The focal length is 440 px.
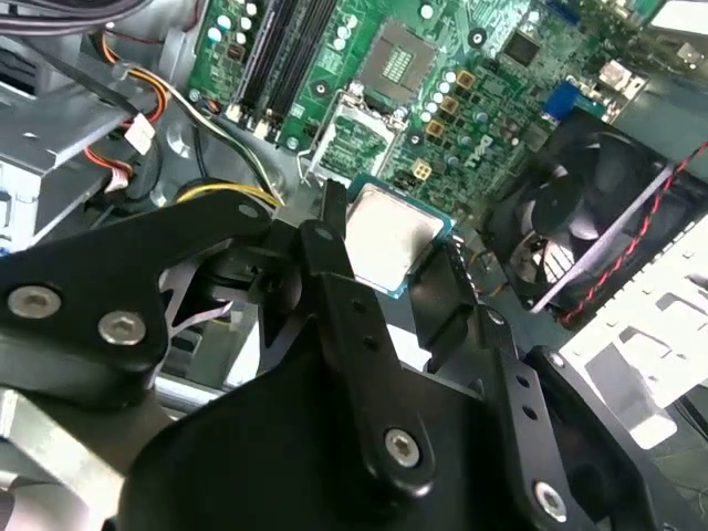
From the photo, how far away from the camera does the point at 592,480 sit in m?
0.09

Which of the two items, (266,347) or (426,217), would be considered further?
(426,217)

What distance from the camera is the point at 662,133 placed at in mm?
232

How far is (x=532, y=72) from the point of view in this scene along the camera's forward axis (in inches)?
11.45

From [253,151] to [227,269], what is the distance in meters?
0.24

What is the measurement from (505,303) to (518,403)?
0.22m

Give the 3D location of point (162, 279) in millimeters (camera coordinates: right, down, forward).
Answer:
(-35, 3, 79)

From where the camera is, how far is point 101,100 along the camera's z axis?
23.4cm

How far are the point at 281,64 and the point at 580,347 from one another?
0.802ft

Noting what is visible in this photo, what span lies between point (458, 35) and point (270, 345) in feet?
0.84

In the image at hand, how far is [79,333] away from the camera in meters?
0.06

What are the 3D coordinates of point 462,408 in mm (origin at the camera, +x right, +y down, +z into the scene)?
(21, 29, 85)

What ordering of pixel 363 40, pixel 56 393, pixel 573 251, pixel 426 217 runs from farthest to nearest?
pixel 363 40 → pixel 573 251 → pixel 426 217 → pixel 56 393

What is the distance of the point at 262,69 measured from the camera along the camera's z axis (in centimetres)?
27.9

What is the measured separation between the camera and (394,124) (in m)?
0.30

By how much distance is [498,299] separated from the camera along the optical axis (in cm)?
29.4

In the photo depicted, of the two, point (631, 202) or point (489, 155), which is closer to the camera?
point (631, 202)

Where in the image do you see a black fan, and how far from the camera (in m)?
(586, 209), 0.220 m
